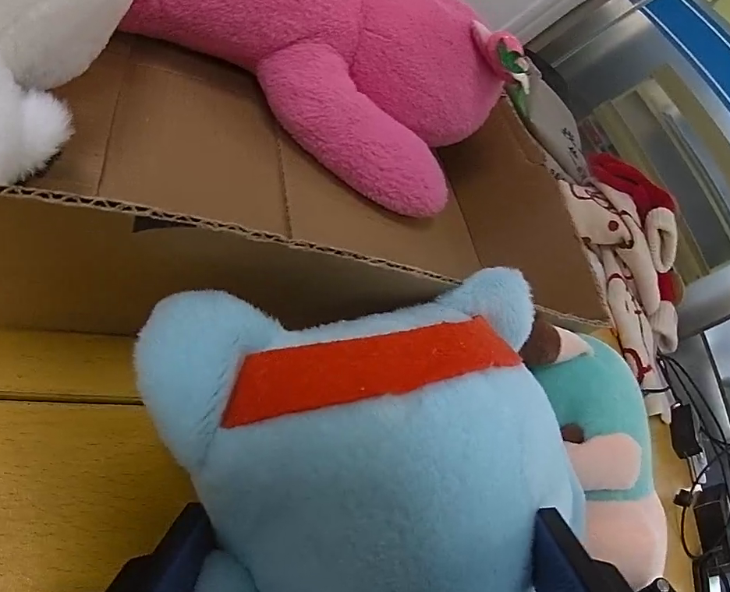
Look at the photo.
Do you think pixel x=611, y=191 or the pink plush at x=306, y=14 is closer to the camera?

That's the pink plush at x=306, y=14.

How far apart are the open cardboard box at x=181, y=154 and pixel x=718, y=267 in real space, point to point?

Roughly 0.798 m.

Give the depth of the light blue plush toy at x=368, y=505 relative to the camera.

Approximately 0.085 m.

Give me the range from the camera to the open cardboard box at x=181, y=154.

About 0.212 m from the camera.

What's the distance from my viewpoint to pixel x=217, y=1?

Roughly 0.207 m.

